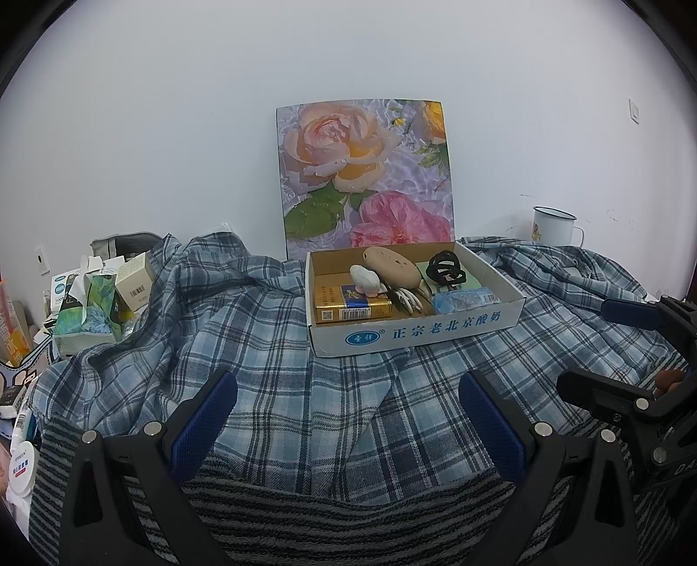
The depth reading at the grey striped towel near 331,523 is 10.0 cm.
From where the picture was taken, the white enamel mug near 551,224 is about 41.2 cm away.
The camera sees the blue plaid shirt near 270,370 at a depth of 24.8 cm.
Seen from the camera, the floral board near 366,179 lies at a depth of 41.6 cm.
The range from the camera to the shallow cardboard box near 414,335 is 25.0 cm.
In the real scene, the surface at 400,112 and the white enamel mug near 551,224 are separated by 36.7 cm, point to point.
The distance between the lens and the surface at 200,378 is 23.0 cm.
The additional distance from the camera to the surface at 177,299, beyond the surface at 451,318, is 4.2 cm.
